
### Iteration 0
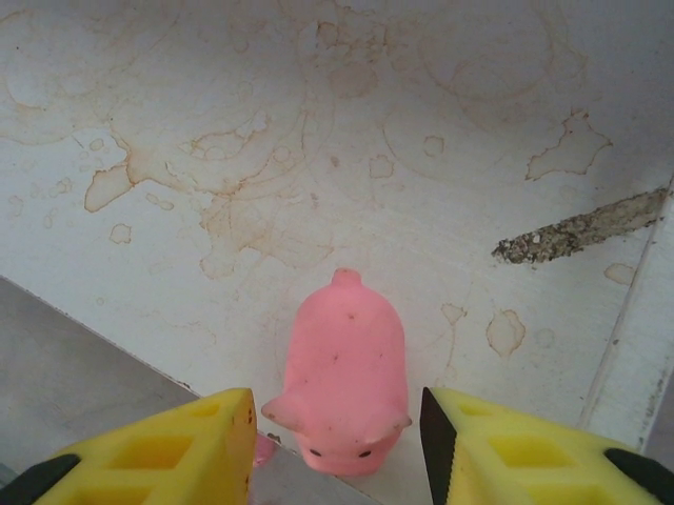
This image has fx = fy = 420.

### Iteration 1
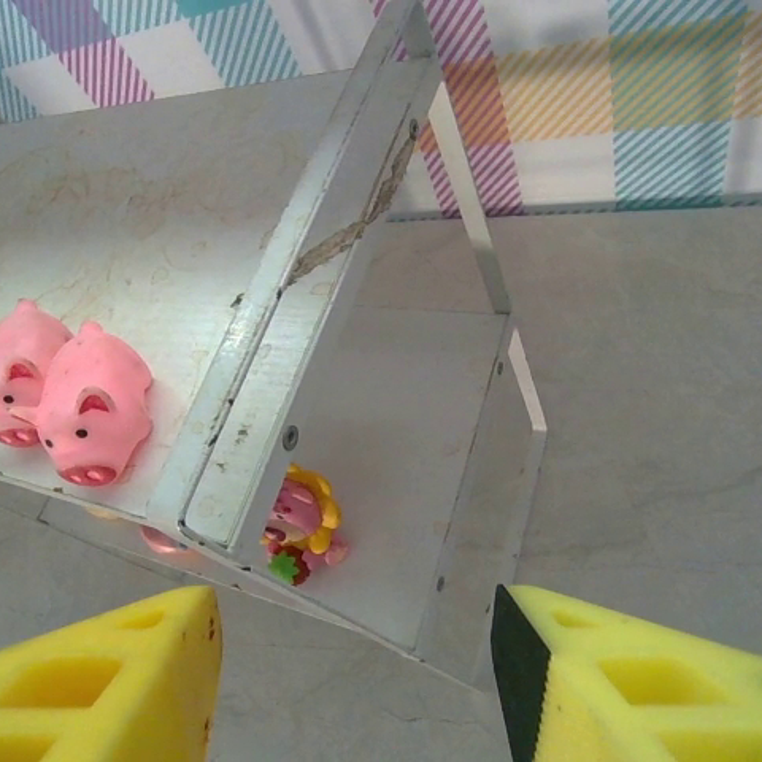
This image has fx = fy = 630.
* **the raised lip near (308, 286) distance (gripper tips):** 13 centimeters
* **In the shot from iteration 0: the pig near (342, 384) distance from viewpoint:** 9 centimeters
